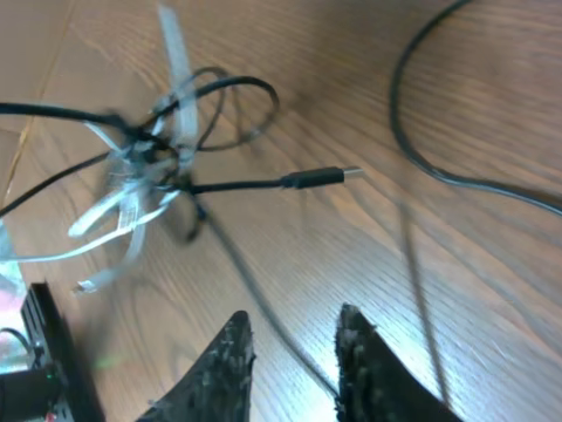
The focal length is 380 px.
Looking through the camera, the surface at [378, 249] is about 268 mm away.
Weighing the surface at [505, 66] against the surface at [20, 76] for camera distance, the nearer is the surface at [505, 66].
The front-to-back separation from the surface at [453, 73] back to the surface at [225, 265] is 116 mm.
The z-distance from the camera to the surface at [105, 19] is 653 mm.
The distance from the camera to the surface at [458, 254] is 234 mm.
